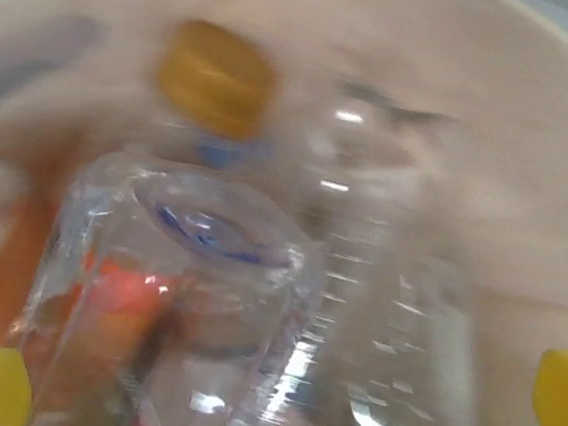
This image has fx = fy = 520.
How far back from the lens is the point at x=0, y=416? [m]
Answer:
0.087 m
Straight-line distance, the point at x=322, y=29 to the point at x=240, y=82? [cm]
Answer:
3.4 cm
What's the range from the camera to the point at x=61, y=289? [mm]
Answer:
170 mm
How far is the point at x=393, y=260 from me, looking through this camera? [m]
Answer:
0.229 m
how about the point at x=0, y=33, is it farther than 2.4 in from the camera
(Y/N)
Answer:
Y
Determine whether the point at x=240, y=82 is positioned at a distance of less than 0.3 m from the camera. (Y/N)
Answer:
Y
